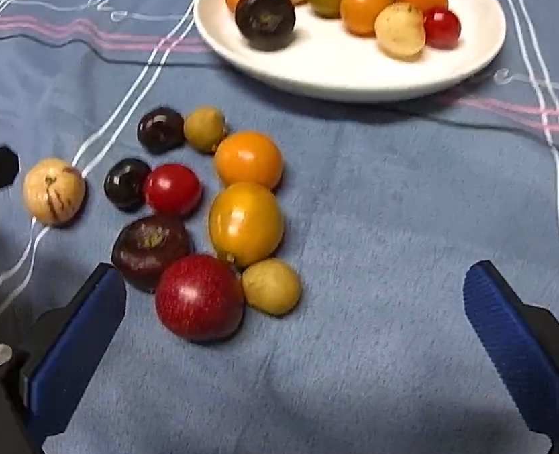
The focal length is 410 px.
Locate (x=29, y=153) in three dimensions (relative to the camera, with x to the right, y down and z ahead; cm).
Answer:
(-18.3, -4.5, 25.8)

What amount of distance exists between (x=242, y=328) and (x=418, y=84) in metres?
0.17

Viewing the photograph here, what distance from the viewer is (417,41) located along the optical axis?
0.848ft

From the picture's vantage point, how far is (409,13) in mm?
250

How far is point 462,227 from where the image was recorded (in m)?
0.21

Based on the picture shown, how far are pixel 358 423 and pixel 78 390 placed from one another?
0.12 metres

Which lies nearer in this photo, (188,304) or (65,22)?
(188,304)

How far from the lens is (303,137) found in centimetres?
25.0

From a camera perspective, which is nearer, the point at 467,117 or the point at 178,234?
the point at 178,234

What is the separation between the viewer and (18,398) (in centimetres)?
6.2

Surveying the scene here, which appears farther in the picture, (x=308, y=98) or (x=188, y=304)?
(x=308, y=98)

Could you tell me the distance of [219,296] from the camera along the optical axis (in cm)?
16.9

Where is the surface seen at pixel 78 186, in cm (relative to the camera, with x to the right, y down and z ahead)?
(-12.0, -2.0, 22.6)

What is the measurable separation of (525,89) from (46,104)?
366mm

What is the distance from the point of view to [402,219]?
213mm

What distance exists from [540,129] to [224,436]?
26.0cm

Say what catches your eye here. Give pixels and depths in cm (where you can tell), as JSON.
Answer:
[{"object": "red fruit", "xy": [198, 297], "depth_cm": 16.6}, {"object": "blue tablecloth", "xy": [437, 248], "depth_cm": 20.2}, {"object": "white plate", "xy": [476, 46]}]

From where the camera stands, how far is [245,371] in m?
0.18
